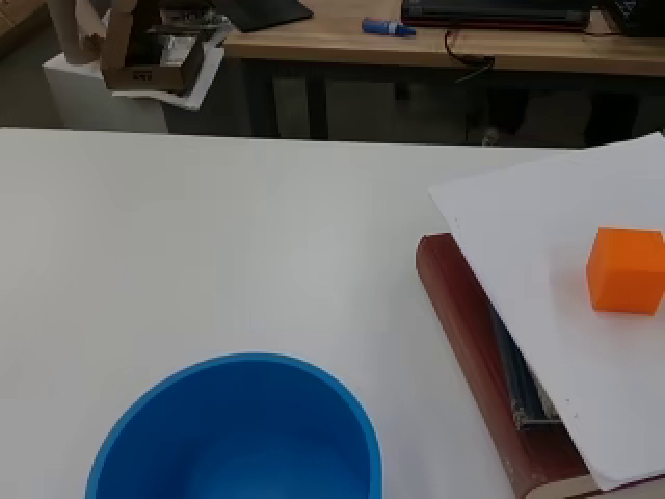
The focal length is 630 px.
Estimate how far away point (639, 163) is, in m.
0.54
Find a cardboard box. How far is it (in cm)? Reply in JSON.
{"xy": [146, 53], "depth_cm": 160.8}
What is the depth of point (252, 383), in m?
0.43
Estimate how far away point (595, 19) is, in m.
1.29
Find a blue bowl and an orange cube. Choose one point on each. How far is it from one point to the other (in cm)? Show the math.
Blue bowl: at (233, 431), depth ≈ 46.1 cm
Orange cube: at (626, 271), depth ≈ 40.7 cm
Offset across the image ≈ 28.6 cm
Depth offset = 46.1 - 40.7 = 5.4 cm
Distance = sqrt(offset across the image^2 + depth offset^2) = sqrt(28.6^2 + 5.4^2) = 29.1 cm
